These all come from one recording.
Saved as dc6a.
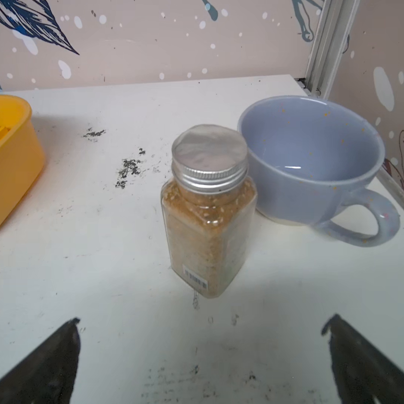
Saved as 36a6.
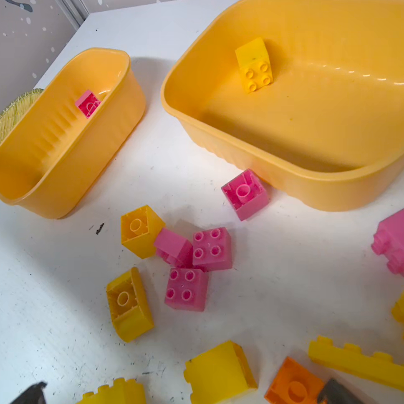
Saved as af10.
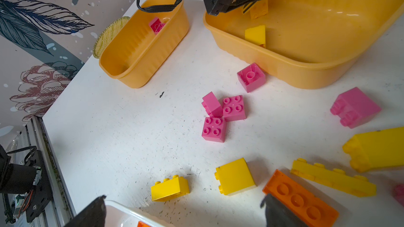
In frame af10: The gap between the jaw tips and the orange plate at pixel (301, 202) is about 15.9 centimeters.
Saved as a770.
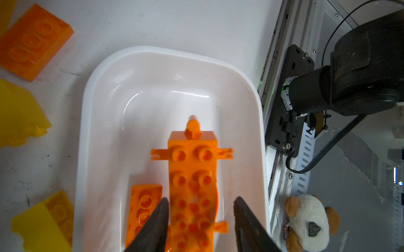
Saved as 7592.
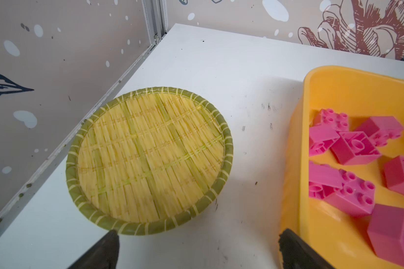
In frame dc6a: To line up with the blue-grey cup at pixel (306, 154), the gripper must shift right.
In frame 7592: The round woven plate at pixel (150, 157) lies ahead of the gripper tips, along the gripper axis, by 10.4 centimeters.
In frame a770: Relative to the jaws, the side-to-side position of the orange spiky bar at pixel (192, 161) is 0.4 centimeters to the left.
